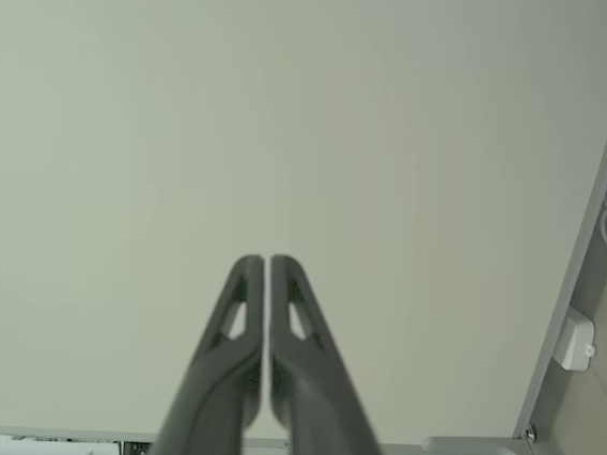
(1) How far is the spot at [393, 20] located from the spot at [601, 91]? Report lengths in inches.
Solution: ~11.4 inches
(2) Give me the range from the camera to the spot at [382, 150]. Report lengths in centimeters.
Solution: ~72.2 centimeters
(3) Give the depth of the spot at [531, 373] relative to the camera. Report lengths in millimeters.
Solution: ~917 millimeters
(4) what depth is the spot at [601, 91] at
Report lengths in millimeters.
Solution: ~694 millimeters
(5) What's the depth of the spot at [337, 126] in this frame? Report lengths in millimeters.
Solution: ~704 millimeters
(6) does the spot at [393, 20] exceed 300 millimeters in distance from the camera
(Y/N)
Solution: Y
